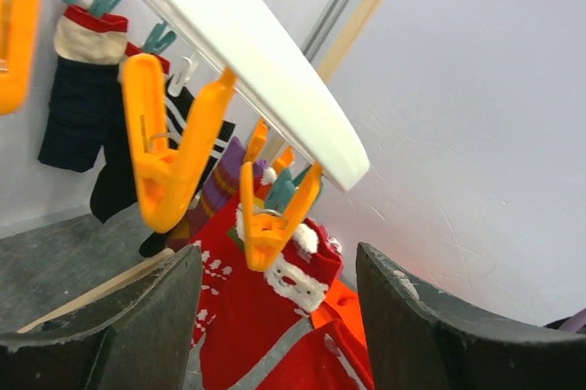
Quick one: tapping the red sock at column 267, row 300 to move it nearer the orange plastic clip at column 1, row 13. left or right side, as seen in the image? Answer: right
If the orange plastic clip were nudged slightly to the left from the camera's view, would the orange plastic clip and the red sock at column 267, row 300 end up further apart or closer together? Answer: further apart
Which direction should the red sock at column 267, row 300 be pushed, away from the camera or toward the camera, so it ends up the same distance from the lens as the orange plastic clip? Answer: toward the camera
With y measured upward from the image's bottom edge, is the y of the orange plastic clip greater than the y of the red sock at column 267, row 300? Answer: yes
